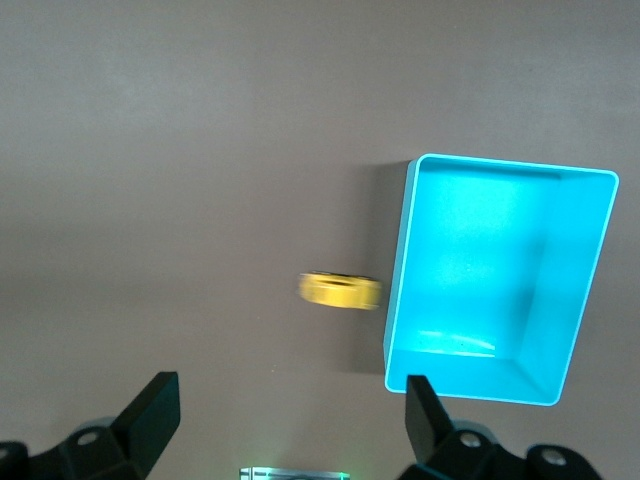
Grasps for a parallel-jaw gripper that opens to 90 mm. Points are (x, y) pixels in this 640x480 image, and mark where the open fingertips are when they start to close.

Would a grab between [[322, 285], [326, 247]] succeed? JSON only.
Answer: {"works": false, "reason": "finger_hits_object"}

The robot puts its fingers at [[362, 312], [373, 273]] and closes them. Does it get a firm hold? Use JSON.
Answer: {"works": true}

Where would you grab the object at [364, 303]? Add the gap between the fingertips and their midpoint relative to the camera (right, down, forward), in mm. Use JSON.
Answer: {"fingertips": [[340, 269], [340, 308]], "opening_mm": 63, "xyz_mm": [28, 73, 590]}

